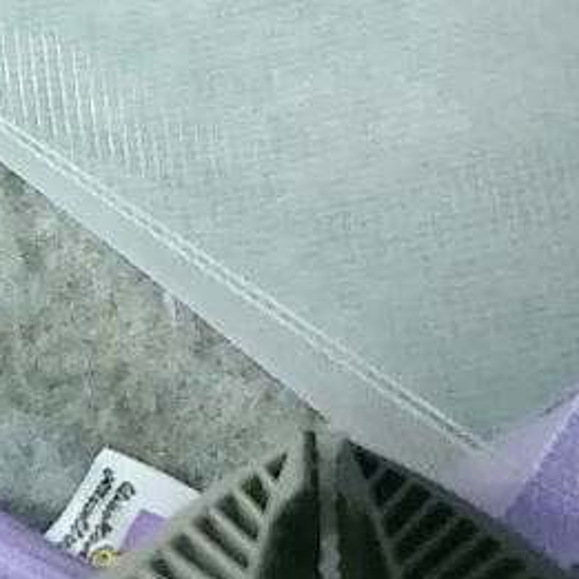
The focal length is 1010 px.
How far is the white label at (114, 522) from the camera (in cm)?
13.6
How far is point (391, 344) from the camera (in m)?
0.145
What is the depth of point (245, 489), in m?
0.117
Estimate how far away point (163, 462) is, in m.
0.145
